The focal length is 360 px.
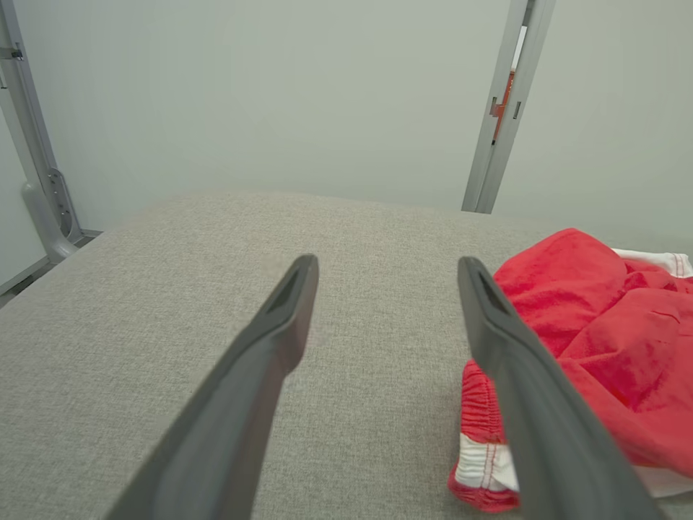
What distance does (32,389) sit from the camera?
235 millimetres

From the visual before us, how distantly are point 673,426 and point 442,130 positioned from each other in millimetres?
653

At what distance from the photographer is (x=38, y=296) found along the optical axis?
32.1 centimetres

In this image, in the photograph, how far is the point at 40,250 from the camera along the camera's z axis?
82.3cm

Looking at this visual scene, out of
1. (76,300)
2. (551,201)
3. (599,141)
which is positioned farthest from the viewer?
(551,201)

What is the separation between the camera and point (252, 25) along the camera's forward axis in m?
0.671

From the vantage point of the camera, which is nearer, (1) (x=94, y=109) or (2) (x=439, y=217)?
(2) (x=439, y=217)

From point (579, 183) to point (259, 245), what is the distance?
739 mm

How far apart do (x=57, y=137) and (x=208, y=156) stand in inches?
14.20

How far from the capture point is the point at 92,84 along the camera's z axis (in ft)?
2.509

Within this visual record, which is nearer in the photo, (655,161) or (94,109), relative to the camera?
(655,161)

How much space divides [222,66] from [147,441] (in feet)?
2.376

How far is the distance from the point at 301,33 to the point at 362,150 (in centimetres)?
25.3

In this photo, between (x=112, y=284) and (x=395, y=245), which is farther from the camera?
(x=395, y=245)

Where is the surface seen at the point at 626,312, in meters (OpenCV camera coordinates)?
(0.194, 0.037, 0.226)

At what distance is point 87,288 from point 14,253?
63.9 centimetres

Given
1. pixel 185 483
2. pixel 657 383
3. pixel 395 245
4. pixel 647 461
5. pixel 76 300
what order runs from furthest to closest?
pixel 395 245
pixel 76 300
pixel 657 383
pixel 647 461
pixel 185 483

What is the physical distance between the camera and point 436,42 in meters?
0.645

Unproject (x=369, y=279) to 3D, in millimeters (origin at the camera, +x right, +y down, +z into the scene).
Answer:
(22, 18, 331)

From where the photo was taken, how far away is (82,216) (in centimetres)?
94.6

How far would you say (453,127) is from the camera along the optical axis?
723 mm

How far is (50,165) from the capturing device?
85.9 centimetres

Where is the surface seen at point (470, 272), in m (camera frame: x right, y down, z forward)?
(0.034, 0.003, 0.094)
